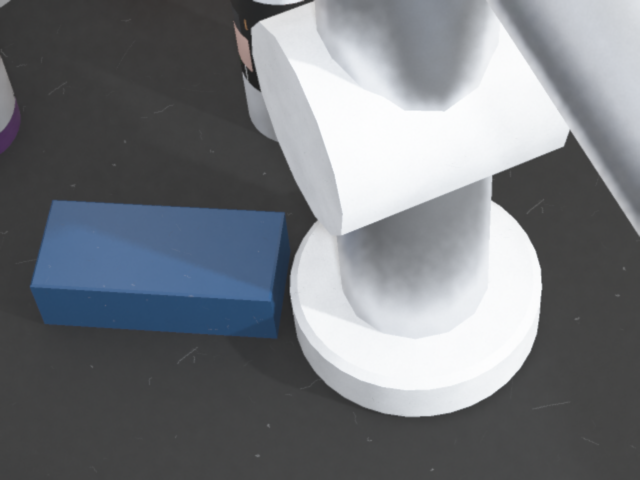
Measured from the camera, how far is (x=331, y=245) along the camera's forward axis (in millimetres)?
804

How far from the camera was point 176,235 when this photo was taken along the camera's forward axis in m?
0.810

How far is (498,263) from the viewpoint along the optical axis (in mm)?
791

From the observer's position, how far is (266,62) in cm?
66.5

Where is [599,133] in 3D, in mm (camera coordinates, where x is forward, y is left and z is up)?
(424, -76, 29)

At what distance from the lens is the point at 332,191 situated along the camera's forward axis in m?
0.636

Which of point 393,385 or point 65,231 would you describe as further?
point 65,231

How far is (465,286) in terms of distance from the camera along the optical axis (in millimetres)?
747

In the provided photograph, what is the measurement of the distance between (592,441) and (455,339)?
84 millimetres

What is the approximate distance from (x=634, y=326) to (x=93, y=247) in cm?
28.3

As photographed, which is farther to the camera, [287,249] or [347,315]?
[287,249]

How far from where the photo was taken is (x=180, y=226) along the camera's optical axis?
81.4 centimetres

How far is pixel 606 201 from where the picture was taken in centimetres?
85.1

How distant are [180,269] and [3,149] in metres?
0.165

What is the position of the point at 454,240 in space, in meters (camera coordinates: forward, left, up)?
(0.708, -0.061, 0.000)

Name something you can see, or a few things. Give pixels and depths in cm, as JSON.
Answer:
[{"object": "block", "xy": [162, 268], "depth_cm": 79.9}]

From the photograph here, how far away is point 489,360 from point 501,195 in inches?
5.10

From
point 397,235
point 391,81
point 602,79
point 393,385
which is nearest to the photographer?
point 602,79
